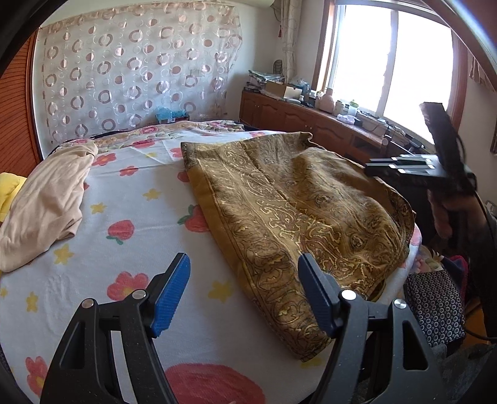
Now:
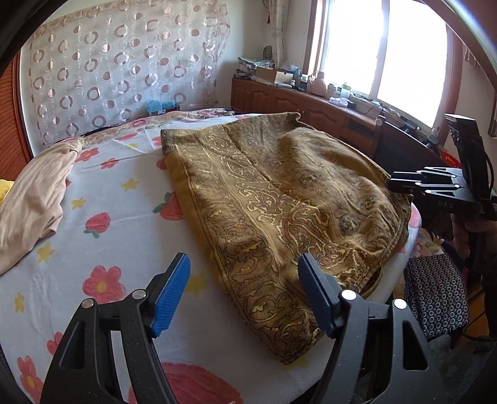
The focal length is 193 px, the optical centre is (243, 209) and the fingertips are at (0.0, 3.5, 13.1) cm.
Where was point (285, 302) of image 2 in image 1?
[305, 307]
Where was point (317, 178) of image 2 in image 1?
[330, 198]
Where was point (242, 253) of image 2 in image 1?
[268, 265]
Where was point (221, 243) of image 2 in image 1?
[249, 256]
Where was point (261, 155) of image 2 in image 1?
[277, 174]
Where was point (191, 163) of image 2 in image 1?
[215, 179]
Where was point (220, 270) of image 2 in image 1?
[248, 279]
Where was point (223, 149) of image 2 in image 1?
[242, 166]
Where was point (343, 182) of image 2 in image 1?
[352, 203]
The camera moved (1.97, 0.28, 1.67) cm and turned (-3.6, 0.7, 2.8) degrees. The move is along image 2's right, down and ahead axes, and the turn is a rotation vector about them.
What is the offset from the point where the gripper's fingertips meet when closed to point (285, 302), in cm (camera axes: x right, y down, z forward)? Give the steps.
In image 1: (305, 307)
Lens distortion: too large to triangulate
Estimated depth ~ 10.2 cm
Right of the camera ~ 2.5 cm
Down from the camera ~ 5.5 cm
Offset = (right, down, depth) - fingertips = (2.5, 5.5, 10.2) - (0.0, 3.5, 13.1) = (2.5, 2.0, -2.9) cm
Is that point where the fingertips would close? maybe
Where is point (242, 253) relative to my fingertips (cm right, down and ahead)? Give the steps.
In image 1: (268, 265)
Lens distortion: small
With the camera's turn undone = (268, 265) rotated by (3.6, -0.7, -2.8) degrees = (268, 251)
Disparity in x = 268 - 242 = 26 px
Pixels from centre = 268 - 243 = 25 px
Depth = (focal length * move right - pixels from centre * move ahead) / disparity = (193 * 1.97 - 25 * 1.67) / 26 = (380.21 - 41.75) / 26 = 338.46 / 26 = 13.0 cm
Right of the camera ~ 0.0 cm
Down from the camera ~ 3.1 cm
Offset = (right, down, depth) - fingertips = (0.0, 3.1, 13.0) - (0.0, 3.5, 13.1) = (0.0, -0.4, -0.1) cm
Is that point where the fingertips would close? yes
